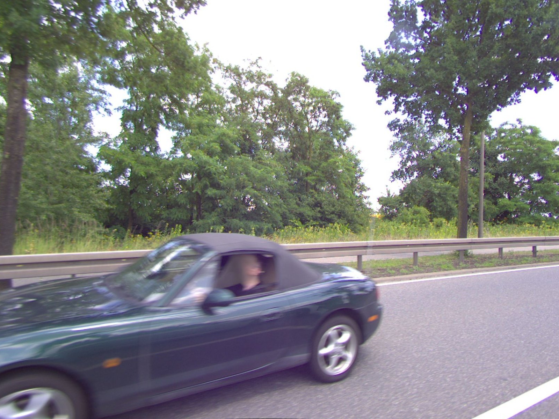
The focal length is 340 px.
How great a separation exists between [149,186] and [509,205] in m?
30.9

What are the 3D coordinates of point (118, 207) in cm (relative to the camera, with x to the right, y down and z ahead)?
(-851, -8, 1791)

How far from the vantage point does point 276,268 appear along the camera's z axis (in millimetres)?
4433

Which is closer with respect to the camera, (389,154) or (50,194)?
(50,194)

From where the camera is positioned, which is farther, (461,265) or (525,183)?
(525,183)

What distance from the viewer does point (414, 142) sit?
30.9 m

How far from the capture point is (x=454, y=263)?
941 centimetres

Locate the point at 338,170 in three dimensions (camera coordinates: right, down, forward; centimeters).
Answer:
(409, -263, 2419)

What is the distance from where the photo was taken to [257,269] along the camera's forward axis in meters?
4.15

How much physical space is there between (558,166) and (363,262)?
1539 inches

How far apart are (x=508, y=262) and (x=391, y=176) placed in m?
24.5

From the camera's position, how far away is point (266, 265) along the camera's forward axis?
167 inches

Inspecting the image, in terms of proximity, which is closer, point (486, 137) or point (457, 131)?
point (457, 131)

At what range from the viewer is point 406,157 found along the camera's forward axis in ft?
105

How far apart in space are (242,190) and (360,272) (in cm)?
1542

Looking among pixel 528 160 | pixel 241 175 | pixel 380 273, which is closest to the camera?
pixel 380 273

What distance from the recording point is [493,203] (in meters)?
35.2

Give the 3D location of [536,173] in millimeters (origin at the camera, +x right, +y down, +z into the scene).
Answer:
(23640, -3240, 32419)

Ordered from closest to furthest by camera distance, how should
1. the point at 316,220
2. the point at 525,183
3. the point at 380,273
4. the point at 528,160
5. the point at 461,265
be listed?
the point at 380,273 → the point at 461,265 → the point at 316,220 → the point at 528,160 → the point at 525,183

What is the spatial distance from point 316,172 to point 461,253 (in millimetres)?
14012

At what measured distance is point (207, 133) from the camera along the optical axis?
62.0 feet

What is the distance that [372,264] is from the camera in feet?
11.5

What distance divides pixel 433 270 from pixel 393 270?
5479mm
